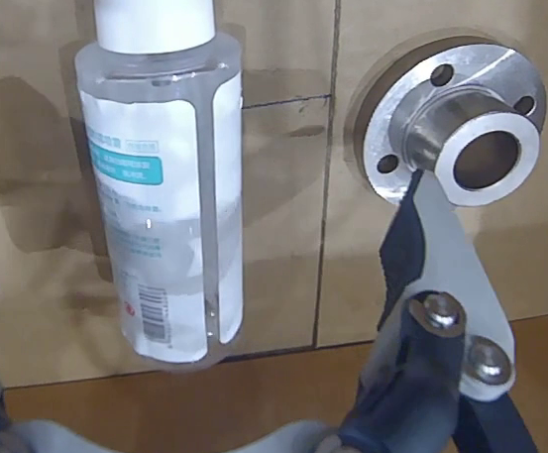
1. how far away is point <360, 256> from point <22, 141>
Give it in centimeters. Roughly is fine. Write numbers in words.
Thirteen centimetres.
2. Of point <271, 347> and point <20, 41>, which one is farther from the camera?
Point <271, 347>.
3. Point <258, 55> or point <127, 203>, which one's closer?
Point <127, 203>.
